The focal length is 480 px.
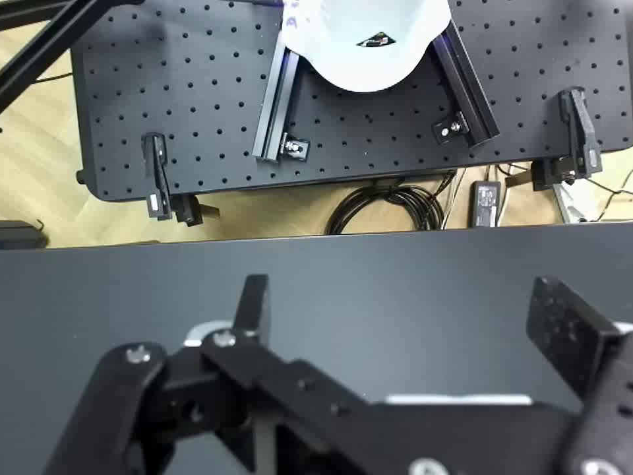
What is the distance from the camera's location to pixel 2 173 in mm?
1438

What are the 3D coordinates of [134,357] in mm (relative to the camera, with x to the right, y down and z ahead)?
(-39, 26, 104)

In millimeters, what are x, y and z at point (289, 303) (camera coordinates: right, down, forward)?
(-33, 81, 599)

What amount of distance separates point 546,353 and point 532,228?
47.7cm

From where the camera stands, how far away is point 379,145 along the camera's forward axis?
59.7cm

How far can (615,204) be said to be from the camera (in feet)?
3.872

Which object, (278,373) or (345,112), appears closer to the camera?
(278,373)

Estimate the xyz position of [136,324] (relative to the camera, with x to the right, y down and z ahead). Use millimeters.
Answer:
(-227, 110, 608)

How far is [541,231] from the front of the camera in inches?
23.05

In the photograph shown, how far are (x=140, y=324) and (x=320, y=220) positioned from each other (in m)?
0.637

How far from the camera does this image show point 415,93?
0.593m

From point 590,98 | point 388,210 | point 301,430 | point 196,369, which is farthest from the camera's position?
point 388,210

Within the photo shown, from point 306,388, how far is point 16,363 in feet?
2.183

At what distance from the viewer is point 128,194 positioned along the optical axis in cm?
61.7

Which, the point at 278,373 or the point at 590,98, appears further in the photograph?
the point at 590,98

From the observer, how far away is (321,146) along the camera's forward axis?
60.2 centimetres

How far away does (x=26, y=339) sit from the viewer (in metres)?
0.616

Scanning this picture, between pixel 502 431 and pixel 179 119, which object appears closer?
pixel 502 431

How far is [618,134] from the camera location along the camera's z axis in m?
0.575

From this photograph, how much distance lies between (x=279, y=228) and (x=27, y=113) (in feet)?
2.848

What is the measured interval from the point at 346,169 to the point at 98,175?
12.48 inches

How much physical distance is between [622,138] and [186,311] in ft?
1.852

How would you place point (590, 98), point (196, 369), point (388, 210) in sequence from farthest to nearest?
point (388, 210) > point (590, 98) > point (196, 369)
